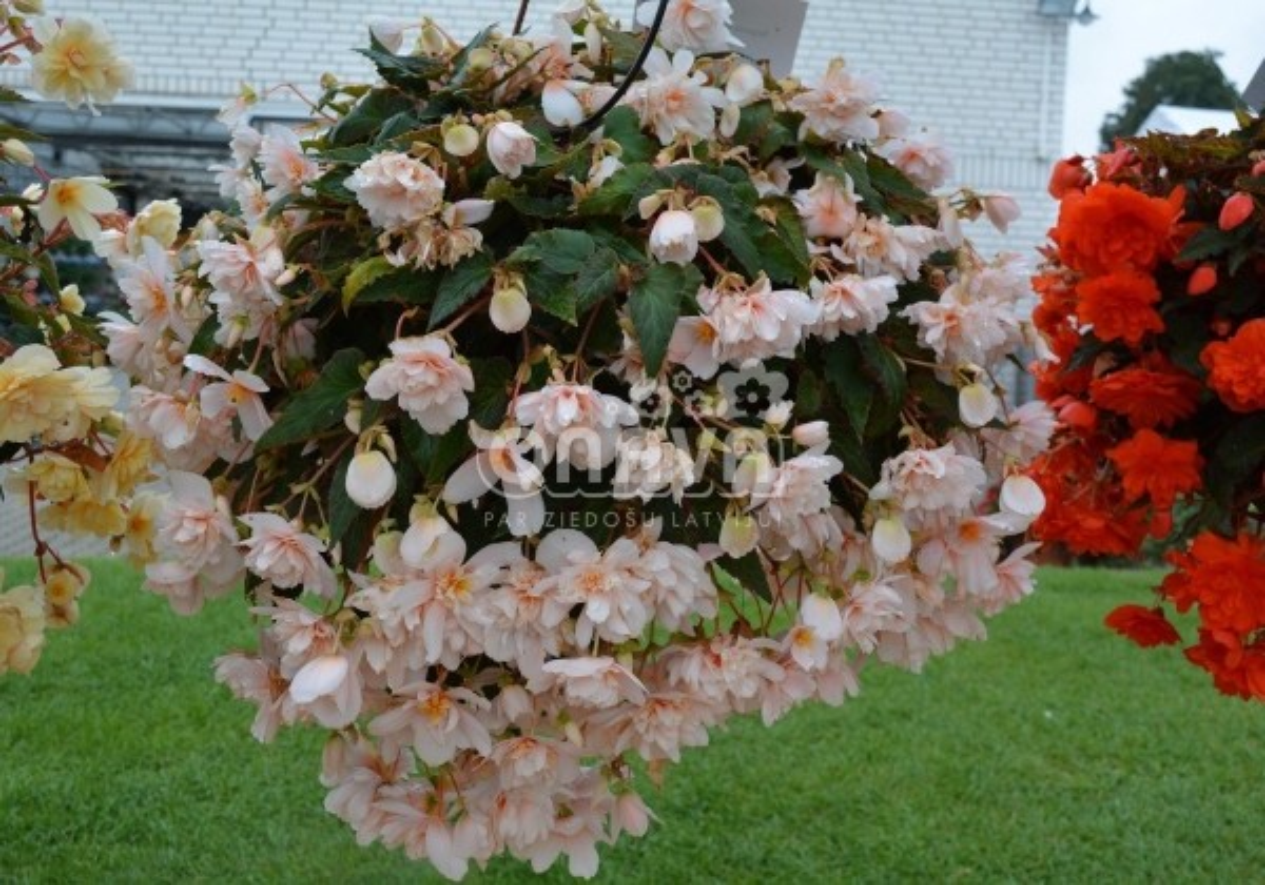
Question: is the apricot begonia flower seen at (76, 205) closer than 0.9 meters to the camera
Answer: No

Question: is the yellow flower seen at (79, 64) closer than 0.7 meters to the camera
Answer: No

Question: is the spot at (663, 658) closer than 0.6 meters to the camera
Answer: No

